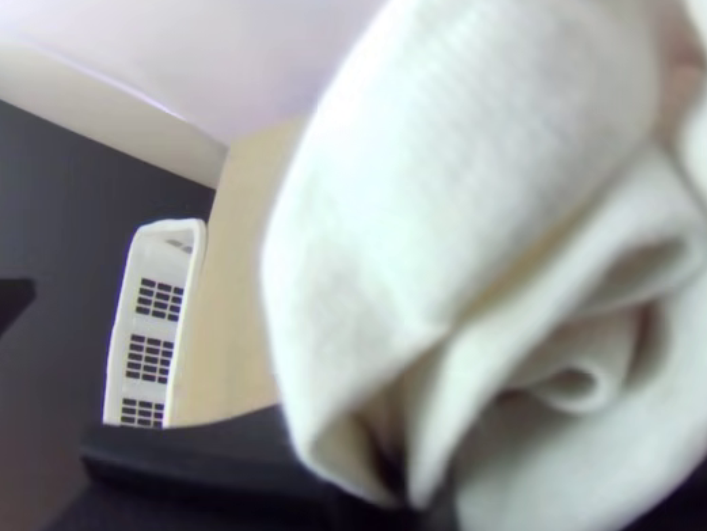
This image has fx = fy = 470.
Please determine how far apart the surface at 208,23 and the surface at 144,19 are.
A: 0.058 meters
B: 0.119 meters
B
What depth would a depth sensor at the camera report for the surface at 144,19?
A: 0.325 meters
B: 1.069 meters
C: 0.589 meters
C
Distance of the surface at 69,76 from the lens?
A: 0.843 meters
B: 0.397 meters
A
what is distance of the surface at 118,220 to the camera
A: 0.814 meters
B: 1.414 meters
B
